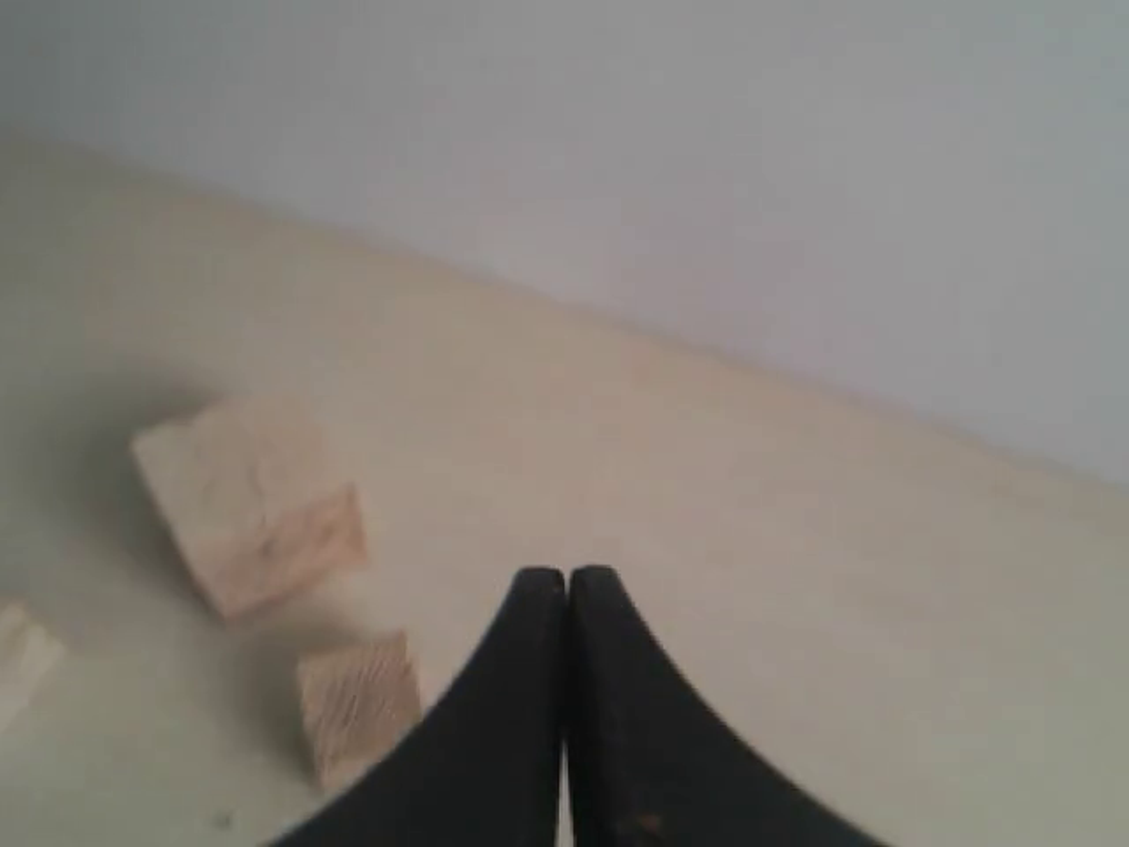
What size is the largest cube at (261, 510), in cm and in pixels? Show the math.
True size ≈ 10.0 cm
Opposite edges: (215, 406), (297, 589)
Size in pixels = √((297 − 215)² + (589 − 406)²) = 201 px
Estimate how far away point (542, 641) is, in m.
0.09
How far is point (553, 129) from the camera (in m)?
0.46
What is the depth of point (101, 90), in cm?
60.3
